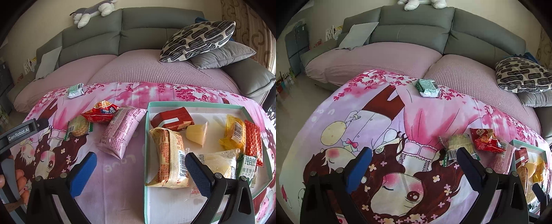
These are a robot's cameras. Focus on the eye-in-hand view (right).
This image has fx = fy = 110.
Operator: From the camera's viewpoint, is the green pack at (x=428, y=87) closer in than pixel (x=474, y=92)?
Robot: Yep
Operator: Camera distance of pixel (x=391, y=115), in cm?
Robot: 21.7 cm
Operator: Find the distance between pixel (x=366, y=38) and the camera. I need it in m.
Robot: 0.757 m
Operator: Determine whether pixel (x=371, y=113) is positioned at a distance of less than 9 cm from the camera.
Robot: Nope
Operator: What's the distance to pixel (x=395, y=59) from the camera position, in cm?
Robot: 46.7 cm
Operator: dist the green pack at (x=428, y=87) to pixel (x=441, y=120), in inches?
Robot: 3.8 in
